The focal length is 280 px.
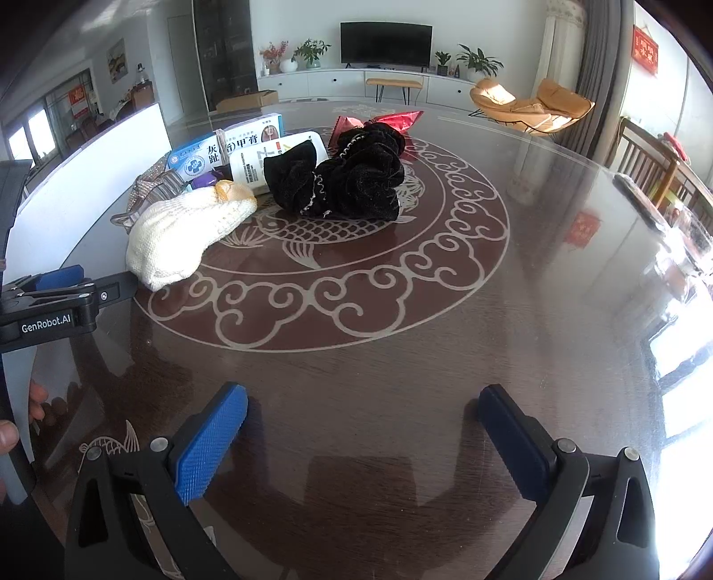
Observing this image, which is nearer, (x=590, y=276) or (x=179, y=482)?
(x=179, y=482)

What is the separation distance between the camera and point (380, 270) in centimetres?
16.0

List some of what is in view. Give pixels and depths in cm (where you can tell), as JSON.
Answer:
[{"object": "scrunchies", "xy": [351, 178], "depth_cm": 14.9}, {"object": "red foil wrapper", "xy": [392, 120]}]

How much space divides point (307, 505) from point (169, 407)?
0.273 feet

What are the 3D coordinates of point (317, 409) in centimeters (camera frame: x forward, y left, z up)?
(11.2, 1.9, -4.5)

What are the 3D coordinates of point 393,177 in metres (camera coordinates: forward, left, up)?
(0.157, -0.020, 0.080)

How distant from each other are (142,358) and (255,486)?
10.1 centimetres

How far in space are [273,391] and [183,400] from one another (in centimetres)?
5.0

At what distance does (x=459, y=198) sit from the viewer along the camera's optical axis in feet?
0.690

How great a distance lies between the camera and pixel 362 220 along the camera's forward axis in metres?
0.188

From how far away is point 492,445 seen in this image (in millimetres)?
100

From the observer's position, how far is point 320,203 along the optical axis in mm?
168

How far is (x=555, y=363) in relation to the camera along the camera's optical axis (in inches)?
4.80

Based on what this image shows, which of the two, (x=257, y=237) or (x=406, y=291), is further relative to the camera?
(x=257, y=237)

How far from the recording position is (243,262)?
16.4 centimetres

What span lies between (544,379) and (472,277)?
0.245ft

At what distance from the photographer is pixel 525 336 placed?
133 millimetres

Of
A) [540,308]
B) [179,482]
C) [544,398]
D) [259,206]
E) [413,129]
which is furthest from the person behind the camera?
[413,129]
